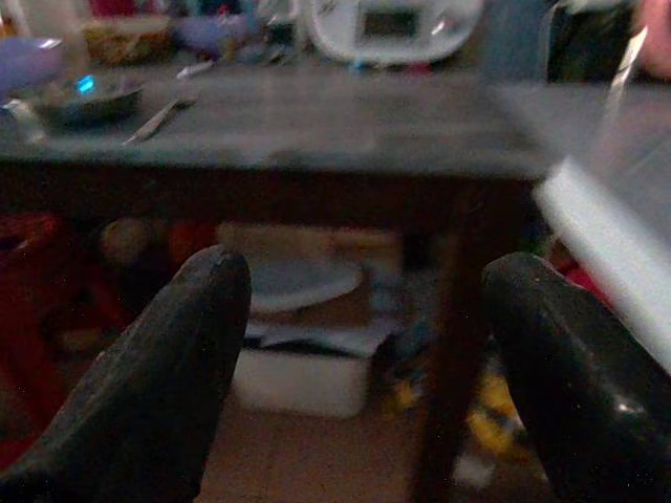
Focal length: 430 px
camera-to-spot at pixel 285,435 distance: 34.7 inches
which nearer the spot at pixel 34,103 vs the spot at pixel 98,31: the spot at pixel 34,103
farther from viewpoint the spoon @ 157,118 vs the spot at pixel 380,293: the spot at pixel 380,293
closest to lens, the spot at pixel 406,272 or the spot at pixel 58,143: the spot at pixel 58,143
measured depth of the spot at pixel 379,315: 33.1 inches
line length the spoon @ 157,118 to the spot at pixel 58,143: 4.0 inches
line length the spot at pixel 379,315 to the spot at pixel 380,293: 2.4 inches
